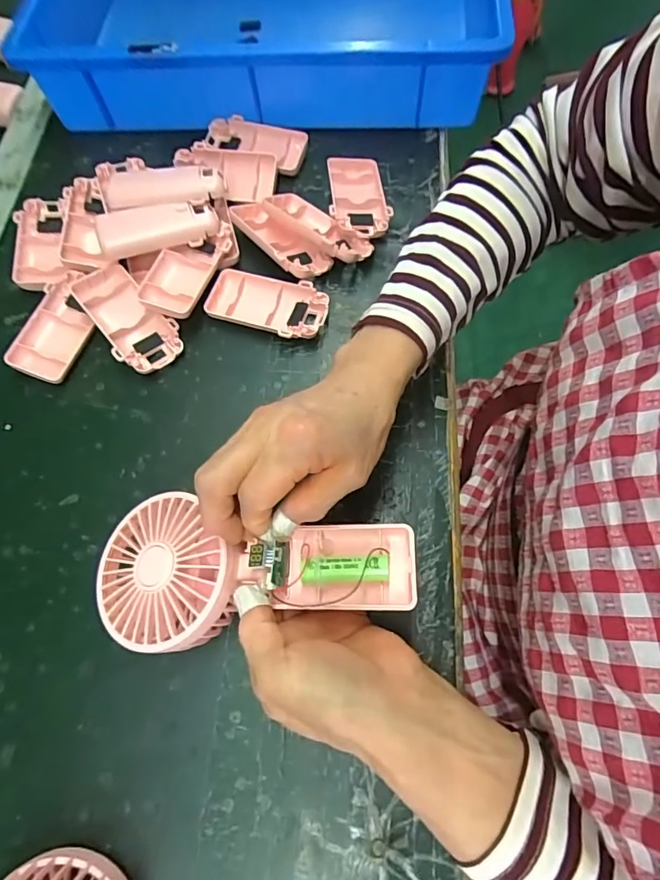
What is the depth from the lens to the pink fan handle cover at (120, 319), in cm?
38.0
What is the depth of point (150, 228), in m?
0.37
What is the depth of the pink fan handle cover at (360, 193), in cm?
42.1
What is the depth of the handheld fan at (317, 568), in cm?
27.5
